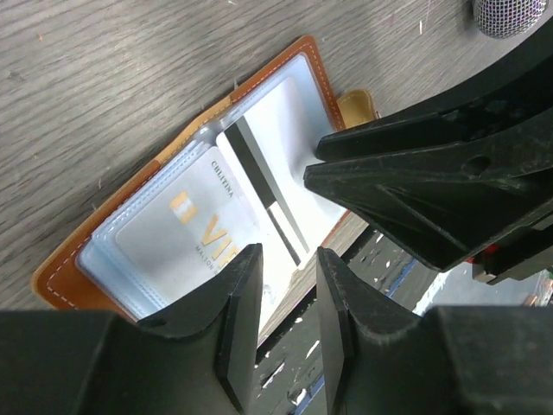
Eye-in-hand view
**Question:** For the log: distance between pixel (71, 162) and pixel (203, 253)? Report lengths in centimeters. Round it. Answer in a sentence.
**Answer:** My estimate is 6 centimeters.

**Question:** For this image, determine the depth of pixel (448, 286). Report lengths in centimeters. Round it. Tell me briefly.
**Answer:** Depth: 37 centimeters.

**Question:** In this image, which is closer: pixel (163, 277) or pixel (496, 22)? Answer in a sentence.
**Answer:** Pixel (163, 277) is the nearer one.

**Question:** How far is it from pixel (448, 286) over to pixel (26, 91)? Report lengths in centimeters. Round it. Tell me briefly.
**Answer:** 38 centimeters

**Question:** Say how far pixel (496, 22) is from pixel (163, 277). Report lengths in centimeters. Round it. Tell me briefly.
**Answer:** Around 29 centimeters, point to point.

**Question:** Please report the distance between the lens and pixel (422, 97). Report lengths in centimeters. Round it. Answer in a sentence.
**Answer:** It's 27 centimeters away.

